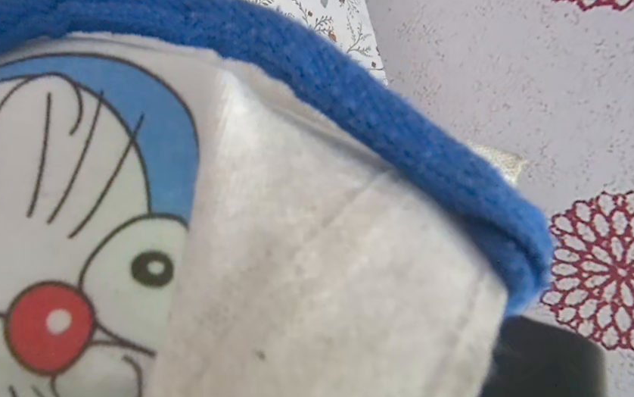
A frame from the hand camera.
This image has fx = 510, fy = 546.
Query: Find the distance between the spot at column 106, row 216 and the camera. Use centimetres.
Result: 10.1
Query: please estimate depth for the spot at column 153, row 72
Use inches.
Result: 4.4
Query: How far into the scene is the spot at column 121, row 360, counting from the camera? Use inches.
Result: 3.7
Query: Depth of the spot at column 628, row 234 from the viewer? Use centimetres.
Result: 68.5
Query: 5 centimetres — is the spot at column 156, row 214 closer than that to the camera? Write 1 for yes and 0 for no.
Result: 0
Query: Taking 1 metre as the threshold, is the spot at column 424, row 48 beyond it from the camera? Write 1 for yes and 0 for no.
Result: 0
